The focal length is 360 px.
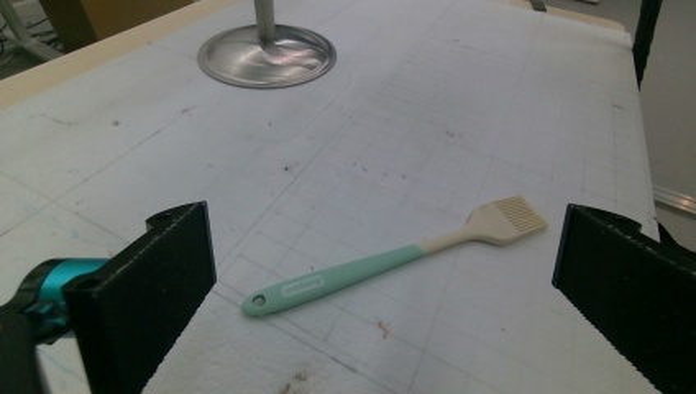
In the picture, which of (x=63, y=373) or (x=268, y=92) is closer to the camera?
(x=63, y=373)

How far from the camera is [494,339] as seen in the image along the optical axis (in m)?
0.19

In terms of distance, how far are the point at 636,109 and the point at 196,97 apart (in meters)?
0.44

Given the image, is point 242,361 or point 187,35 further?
point 187,35

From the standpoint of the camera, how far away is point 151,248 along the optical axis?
70 millimetres

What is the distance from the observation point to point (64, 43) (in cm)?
146.8

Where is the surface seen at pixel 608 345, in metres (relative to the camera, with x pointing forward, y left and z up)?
(0.192, -0.141, -0.081)

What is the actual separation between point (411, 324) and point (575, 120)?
0.28 m

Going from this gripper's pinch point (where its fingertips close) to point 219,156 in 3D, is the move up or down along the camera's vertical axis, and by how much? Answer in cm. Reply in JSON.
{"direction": "up", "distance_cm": 3.8}

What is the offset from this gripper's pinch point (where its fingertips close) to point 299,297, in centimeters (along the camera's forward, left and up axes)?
(8.3, 3.6, -4.8)

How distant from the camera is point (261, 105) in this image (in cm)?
32.4

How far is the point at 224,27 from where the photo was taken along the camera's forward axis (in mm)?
433

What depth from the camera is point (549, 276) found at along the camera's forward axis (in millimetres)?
220

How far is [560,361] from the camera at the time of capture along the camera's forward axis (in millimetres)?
185

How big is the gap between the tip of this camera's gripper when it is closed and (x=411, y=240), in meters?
0.12

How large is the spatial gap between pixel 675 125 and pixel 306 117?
1613 mm

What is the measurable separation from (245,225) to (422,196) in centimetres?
12.6

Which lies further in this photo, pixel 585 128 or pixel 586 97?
pixel 586 97

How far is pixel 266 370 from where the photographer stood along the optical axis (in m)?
0.17

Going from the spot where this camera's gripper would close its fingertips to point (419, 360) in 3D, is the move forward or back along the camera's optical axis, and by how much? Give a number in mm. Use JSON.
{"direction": "forward", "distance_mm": 67}

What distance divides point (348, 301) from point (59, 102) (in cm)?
30.8

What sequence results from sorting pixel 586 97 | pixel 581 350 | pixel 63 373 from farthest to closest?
pixel 586 97 > pixel 581 350 > pixel 63 373

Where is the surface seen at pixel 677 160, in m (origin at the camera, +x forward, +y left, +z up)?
(1.255, -1.166, 0.130)

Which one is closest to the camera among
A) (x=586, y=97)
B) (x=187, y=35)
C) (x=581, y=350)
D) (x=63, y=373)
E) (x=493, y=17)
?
(x=63, y=373)

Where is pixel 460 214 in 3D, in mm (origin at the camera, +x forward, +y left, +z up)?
(250, -79, -12)

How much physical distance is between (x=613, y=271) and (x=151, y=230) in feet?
0.30

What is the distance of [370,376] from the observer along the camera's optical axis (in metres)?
0.17
